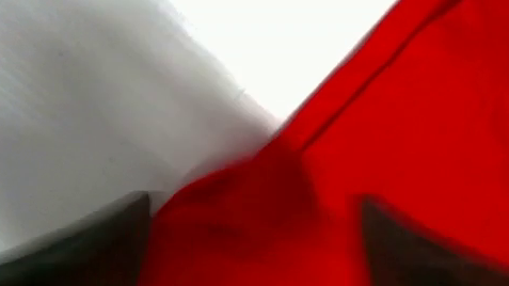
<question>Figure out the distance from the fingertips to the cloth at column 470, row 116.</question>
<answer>126 mm</answer>
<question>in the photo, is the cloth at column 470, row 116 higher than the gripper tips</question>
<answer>yes</answer>
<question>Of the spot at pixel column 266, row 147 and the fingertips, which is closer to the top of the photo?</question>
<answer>the spot at pixel column 266, row 147</answer>
